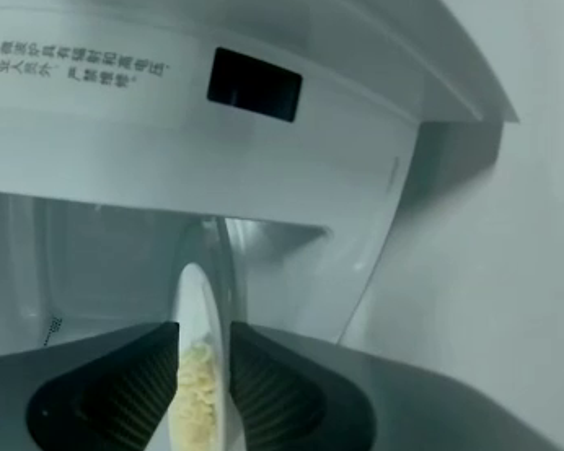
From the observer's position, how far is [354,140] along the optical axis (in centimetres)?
7.1

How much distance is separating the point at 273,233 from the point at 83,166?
7.7 centimetres

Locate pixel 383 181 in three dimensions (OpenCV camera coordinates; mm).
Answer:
(34, -14, 83)

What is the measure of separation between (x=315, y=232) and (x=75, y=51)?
3.25 inches

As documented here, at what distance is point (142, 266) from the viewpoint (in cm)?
28.4

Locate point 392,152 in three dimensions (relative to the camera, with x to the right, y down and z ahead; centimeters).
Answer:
(3.7, -2.3, 8.0)

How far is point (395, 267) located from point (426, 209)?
0.03 metres

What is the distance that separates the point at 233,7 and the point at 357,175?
56 mm

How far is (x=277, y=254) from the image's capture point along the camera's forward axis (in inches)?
4.03

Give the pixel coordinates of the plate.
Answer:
(193, 310)

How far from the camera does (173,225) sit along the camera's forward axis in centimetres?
27.2

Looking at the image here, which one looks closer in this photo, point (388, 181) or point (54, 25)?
point (54, 25)

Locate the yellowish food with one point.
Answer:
[199,429]

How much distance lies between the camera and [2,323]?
5.86 inches

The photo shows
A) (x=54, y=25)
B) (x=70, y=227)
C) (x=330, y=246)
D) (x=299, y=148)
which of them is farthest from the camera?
(x=70, y=227)

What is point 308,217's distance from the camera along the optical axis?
0.240 ft

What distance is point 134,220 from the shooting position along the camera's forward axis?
25.9 centimetres

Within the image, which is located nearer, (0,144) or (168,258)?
(0,144)

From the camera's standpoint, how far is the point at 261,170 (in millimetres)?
60
